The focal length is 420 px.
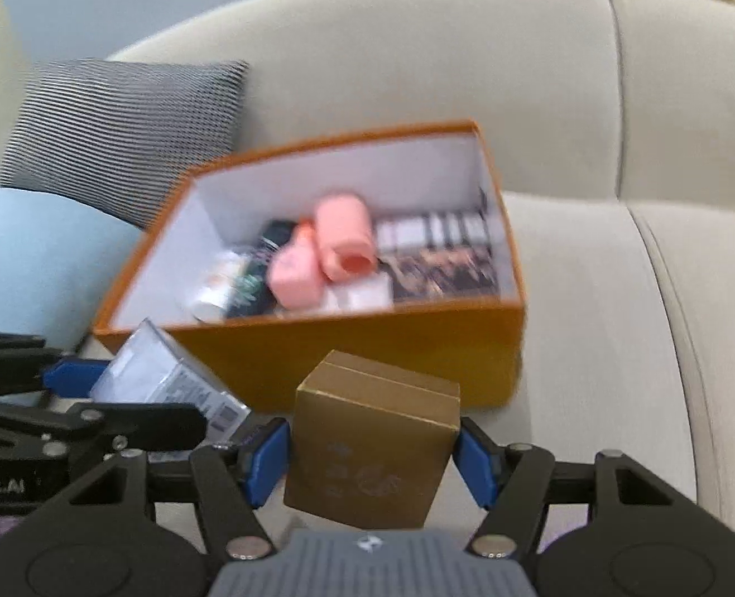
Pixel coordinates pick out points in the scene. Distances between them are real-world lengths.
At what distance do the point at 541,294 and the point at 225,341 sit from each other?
272 mm

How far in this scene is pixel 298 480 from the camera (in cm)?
13.1

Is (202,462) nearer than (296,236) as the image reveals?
Yes

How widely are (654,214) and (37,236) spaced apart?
2.643ft

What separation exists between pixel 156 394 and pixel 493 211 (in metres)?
0.26

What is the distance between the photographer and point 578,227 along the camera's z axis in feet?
1.38

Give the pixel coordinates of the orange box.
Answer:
(360, 348)

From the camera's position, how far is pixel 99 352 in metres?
0.43

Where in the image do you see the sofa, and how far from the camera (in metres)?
(630, 297), 0.334 metres

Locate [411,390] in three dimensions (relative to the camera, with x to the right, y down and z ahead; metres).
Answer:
(0.014, 0.030, 0.135)

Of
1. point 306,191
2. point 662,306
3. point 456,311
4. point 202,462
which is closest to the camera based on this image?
point 202,462

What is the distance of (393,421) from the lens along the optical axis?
12.2 cm

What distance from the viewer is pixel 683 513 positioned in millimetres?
51

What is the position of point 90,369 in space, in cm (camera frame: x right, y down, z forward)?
(-12.6, 2.9, 15.7)

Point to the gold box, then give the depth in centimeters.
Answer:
[370,448], 12.4 centimeters

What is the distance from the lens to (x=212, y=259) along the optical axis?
0.44 metres

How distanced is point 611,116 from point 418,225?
0.942ft

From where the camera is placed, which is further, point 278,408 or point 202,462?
point 278,408

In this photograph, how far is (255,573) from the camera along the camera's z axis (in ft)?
0.15

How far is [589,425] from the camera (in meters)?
0.27
